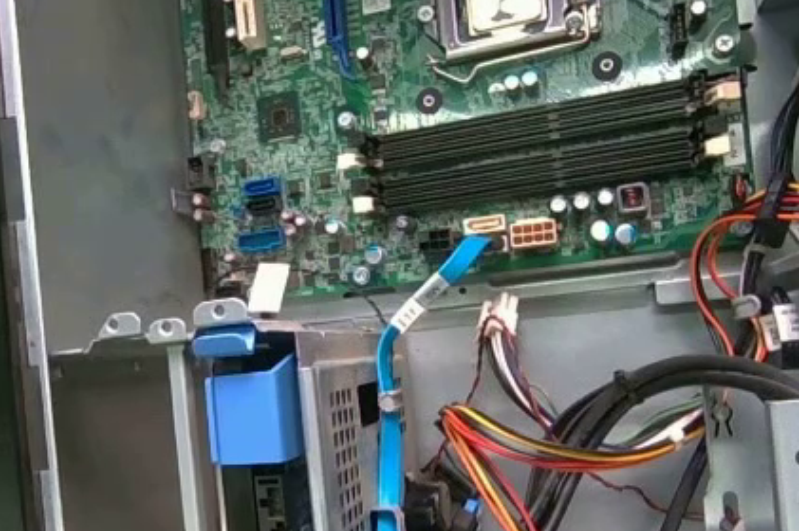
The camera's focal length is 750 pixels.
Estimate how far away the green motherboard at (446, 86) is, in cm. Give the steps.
Actual size: about 24.5 cm
Edges: (188, 96), (740, 75)
Size in the image = sqrt((740 - 188)^2 + (96 - 75)^2) = 552 px
Distance = focal length * actual size / size in the image = 750 * 24.5 / 552 = 33.3 cm
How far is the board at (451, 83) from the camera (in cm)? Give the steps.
Actual size: about 24.5 cm
Edges: (189, 103), (738, 62)
Size in the image = sqrt((738 - 189)^2 + (103 - 62)^2) = 551 px
Distance = focal length * actual size / size in the image = 750 * 24.5 / 551 = 33.3 cm
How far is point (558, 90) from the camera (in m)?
0.322
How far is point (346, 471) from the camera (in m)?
0.252
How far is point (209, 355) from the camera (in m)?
0.219
